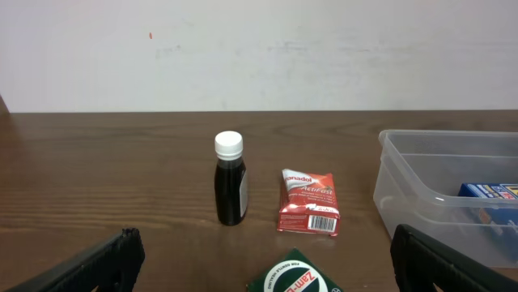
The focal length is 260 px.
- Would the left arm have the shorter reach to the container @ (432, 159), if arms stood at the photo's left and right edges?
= no
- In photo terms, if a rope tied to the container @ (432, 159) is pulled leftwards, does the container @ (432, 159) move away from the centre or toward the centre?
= toward the centre
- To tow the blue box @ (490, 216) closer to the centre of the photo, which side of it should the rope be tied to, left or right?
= left
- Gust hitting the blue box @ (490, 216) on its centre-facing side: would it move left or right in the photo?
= right
